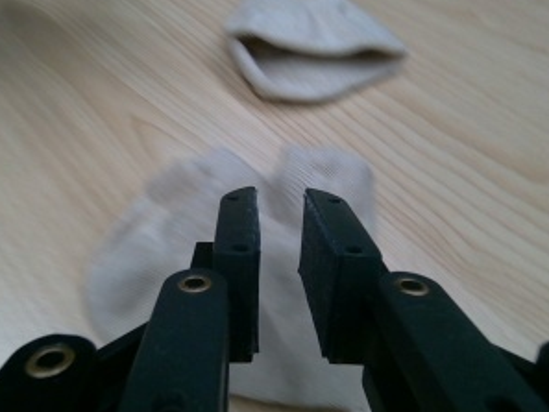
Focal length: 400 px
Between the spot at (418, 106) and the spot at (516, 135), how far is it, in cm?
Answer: around 4.9cm
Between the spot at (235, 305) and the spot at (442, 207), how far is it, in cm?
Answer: around 12.6cm
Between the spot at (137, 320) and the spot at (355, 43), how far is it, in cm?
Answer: around 16.1cm
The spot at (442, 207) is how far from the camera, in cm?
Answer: around 17.4cm
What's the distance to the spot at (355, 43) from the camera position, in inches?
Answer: around 7.9in
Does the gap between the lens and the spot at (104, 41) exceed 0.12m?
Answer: yes
